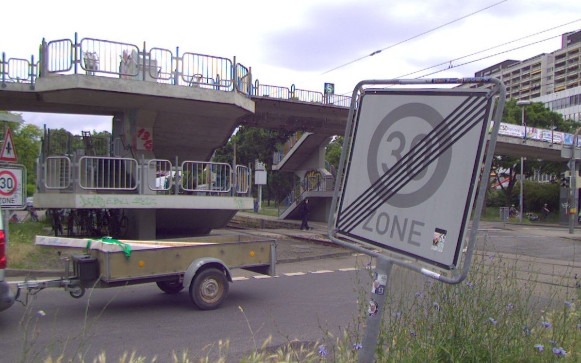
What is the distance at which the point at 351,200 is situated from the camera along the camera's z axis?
2.69 meters

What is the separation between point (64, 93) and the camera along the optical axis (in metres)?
12.9

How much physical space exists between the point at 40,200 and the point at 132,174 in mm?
3312

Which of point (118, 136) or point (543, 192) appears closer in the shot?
point (118, 136)

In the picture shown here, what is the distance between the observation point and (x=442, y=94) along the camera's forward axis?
7.54ft

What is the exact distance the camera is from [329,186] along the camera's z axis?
2.85 m

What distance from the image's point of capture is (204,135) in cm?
1676

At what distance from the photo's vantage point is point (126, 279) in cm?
631

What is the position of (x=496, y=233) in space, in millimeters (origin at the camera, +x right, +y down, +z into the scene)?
(9089, 2226, 21246)

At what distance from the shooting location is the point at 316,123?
87.2 ft

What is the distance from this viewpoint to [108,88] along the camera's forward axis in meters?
12.1

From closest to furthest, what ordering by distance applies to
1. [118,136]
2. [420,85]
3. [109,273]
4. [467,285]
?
[420,85] < [109,273] < [467,285] < [118,136]

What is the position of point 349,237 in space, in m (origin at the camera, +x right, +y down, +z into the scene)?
(0.33, 0.30, 2.67)

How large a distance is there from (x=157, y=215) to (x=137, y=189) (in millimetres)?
3183

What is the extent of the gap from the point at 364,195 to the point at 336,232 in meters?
0.27

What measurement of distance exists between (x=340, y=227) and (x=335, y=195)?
0.18 metres

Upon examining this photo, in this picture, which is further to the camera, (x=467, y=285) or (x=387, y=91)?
(x=467, y=285)

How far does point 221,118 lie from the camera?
15.9 metres

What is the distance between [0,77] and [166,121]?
809 cm

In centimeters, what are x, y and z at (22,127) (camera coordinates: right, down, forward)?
(-4485, -867, 7932)

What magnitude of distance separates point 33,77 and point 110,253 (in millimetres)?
7958

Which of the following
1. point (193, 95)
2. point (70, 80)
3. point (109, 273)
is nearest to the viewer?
point (109, 273)

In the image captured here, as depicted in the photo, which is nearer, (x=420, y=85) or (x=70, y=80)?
(x=420, y=85)
